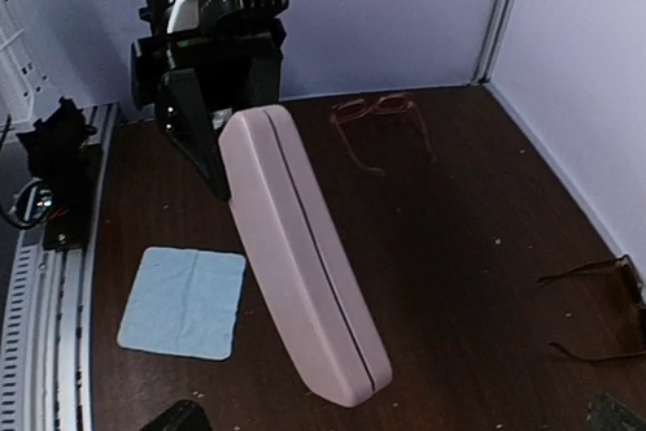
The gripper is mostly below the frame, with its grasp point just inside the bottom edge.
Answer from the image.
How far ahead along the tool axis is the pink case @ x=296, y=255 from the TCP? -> 10.9 cm
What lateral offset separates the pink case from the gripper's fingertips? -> 4.4 cm to the left
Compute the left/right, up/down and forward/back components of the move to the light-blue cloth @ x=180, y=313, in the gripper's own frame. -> 23.4 cm to the left, 21.3 cm down, 29.1 cm forward
